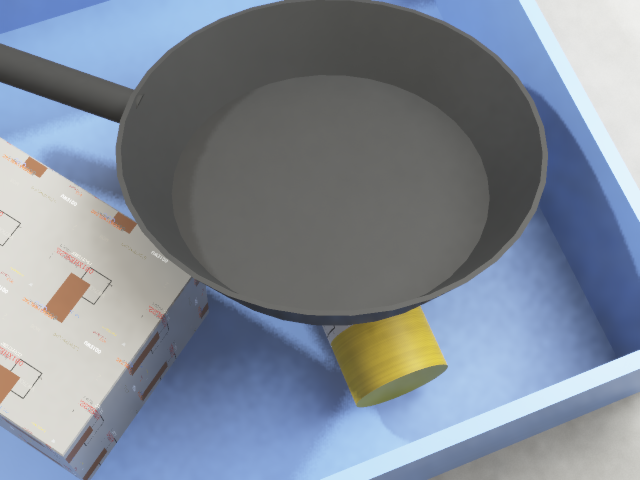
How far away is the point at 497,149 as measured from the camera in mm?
653

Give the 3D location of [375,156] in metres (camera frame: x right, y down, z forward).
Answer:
(0.033, -0.050, 0.665)

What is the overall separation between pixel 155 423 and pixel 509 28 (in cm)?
32.9

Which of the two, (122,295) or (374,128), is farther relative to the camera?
(374,128)

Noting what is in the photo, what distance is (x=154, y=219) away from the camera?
60.4cm

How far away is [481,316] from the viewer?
71.6 centimetres

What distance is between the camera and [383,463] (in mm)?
561

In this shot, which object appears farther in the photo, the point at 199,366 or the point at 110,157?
the point at 110,157

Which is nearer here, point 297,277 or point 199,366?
point 297,277

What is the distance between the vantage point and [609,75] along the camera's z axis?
0.790 meters

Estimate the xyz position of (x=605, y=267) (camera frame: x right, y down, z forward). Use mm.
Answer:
(175, 17, 681)

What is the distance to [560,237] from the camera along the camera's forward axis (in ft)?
2.398

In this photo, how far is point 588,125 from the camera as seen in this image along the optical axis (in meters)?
0.638

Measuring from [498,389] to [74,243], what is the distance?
10.93 inches

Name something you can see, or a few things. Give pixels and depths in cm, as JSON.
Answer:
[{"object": "pan", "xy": [320, 155], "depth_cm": 66.6}]

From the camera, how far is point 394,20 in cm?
68.9

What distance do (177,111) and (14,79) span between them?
9.6cm

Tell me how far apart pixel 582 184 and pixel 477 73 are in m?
0.092
